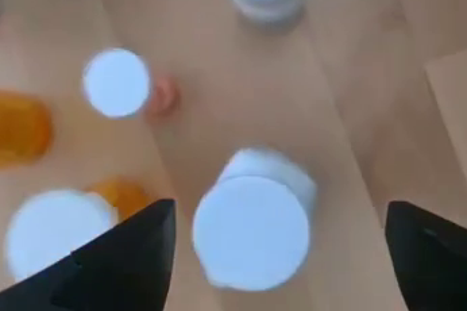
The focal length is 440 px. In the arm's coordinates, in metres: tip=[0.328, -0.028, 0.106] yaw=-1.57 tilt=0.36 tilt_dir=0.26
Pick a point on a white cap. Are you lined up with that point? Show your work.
White cap: pixel (251, 230)
Spot straight below the gripper: (285, 205)
Gap right in the picture ≈ -0.011 m
Gap up in the picture ≈ -0.008 m
Picture right, in the arm's axes = (cos(yaw), sin(yaw)) = (cos(-1.57), sin(-1.57)) = (0.001, -1.000)
Picture up, in the arm's axes = (-sin(yaw), cos(yaw)) = (1.000, 0.001)
Move = gap right × picture right + gap up × picture up = -0.011 × (0.001, -1.000) + (-0.008) × (1.000, 0.001) = (-0.008, 0.011) m
Goal = tip + move = (0.328, -0.028) + (-0.008, 0.011) = (0.320, -0.017) m
Length of the move = √((-0.008)² + 0.011²) = 0.014 m
Lined up (within 0.02 m)? 0.014 < 0.02, so yes
